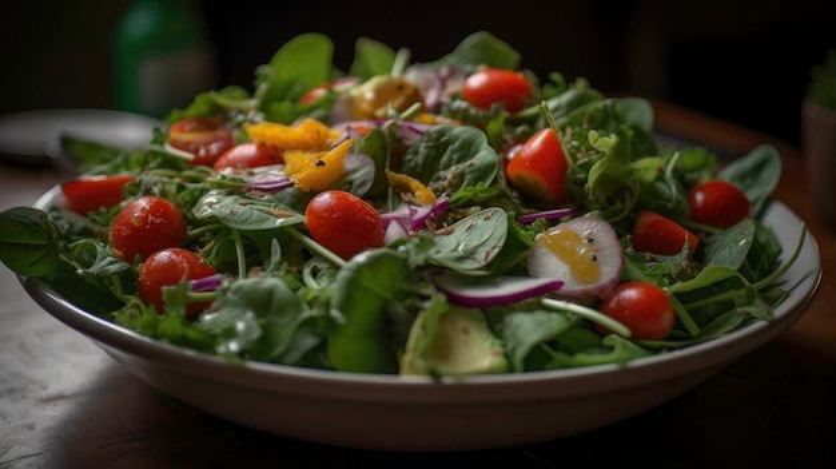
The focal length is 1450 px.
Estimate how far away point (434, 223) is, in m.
0.551
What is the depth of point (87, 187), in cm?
63.6
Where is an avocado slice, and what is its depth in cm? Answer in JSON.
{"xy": [453, 345], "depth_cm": 47.3}
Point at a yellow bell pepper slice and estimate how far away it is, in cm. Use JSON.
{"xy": [293, 135], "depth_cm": 60.8}
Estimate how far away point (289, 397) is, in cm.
46.0
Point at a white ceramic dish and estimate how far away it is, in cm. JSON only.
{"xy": [421, 397], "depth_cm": 44.6}
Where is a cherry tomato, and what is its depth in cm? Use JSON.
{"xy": [343, 223], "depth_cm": 52.4}
